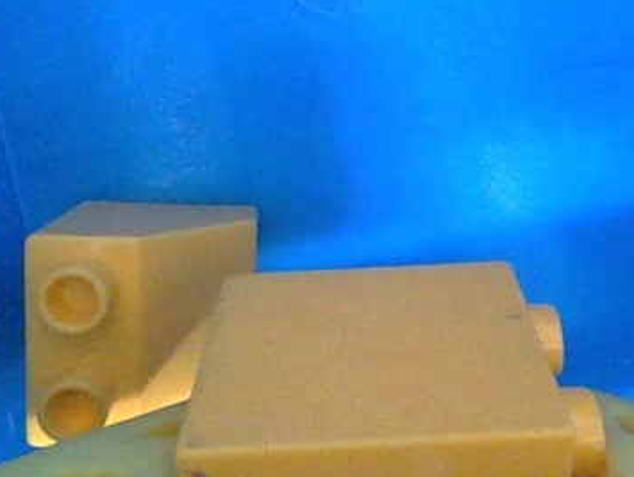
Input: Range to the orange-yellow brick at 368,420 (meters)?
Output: I'd estimate 0.071 m.
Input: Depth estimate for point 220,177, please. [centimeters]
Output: Estimated at 13.0 cm.
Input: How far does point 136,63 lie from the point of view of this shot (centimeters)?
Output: Somewhere near 12.5 cm.
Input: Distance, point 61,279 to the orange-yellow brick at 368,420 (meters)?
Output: Estimated: 0.053 m.
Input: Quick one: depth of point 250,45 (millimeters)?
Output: About 125 mm.
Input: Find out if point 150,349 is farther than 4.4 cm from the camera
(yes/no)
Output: yes
